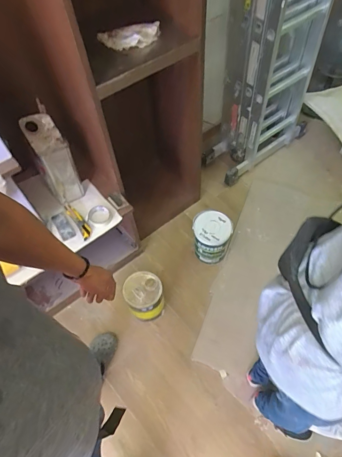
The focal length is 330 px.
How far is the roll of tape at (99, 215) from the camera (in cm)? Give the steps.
Edges: (87, 216), (112, 216)
Actual size across the view ≈ 9.5 cm
Size in the image = 112 − 87 = 25 px
Depth = focal length × actual size ÷ size in the image = 330 × 9.5 ÷ 25 = 125.4 cm
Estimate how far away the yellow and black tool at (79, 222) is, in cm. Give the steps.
Edges: (68, 204), (89, 237)
Actual size across the view ≈ 15.3 cm
Size in the image = √((89 − 68)² + (237 − 204)²) = 39 px
Depth = focal length × actual size ÷ size in the image = 330 × 15.3 ÷ 39 = 129.5 cm
